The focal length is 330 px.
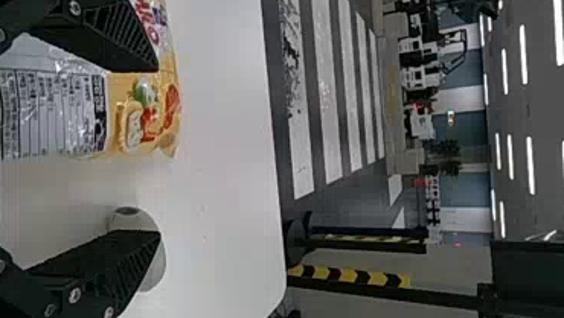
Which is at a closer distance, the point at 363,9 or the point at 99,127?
the point at 99,127

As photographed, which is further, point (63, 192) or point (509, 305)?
point (509, 305)

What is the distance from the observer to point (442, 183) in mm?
13695

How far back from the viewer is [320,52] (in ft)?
10.537

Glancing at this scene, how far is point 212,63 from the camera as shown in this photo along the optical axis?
461 mm

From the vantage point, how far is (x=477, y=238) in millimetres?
13034

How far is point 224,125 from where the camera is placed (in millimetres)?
479

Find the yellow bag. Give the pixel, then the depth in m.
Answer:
[153,111], 0.279 m

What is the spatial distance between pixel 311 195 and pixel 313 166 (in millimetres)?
252

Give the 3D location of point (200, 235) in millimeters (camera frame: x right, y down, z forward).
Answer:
(-104, 97, 422)

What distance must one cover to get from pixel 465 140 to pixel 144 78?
15.001 metres

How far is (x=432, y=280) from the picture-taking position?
209.0 cm

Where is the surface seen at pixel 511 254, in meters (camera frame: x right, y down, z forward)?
(0.861, 0.361, 1.264)

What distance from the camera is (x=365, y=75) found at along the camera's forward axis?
5022 mm

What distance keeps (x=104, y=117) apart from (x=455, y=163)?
14990 mm

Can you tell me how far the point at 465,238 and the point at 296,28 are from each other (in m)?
13.328

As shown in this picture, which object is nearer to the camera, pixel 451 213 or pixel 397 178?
pixel 397 178

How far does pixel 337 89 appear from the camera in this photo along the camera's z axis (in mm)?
3691
